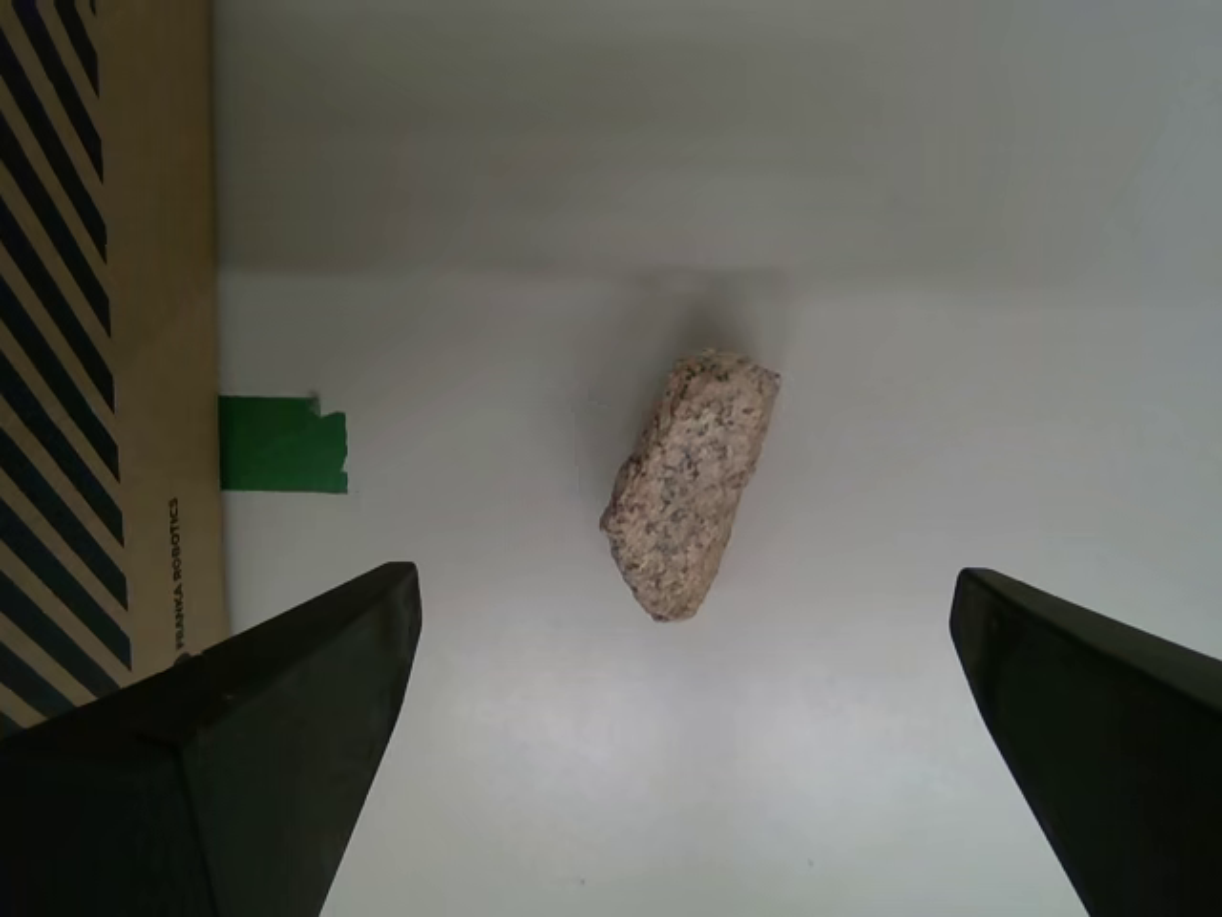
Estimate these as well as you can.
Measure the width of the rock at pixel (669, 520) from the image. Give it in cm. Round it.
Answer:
3 centimetres.
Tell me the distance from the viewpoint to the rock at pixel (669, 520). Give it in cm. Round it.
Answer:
17 centimetres.
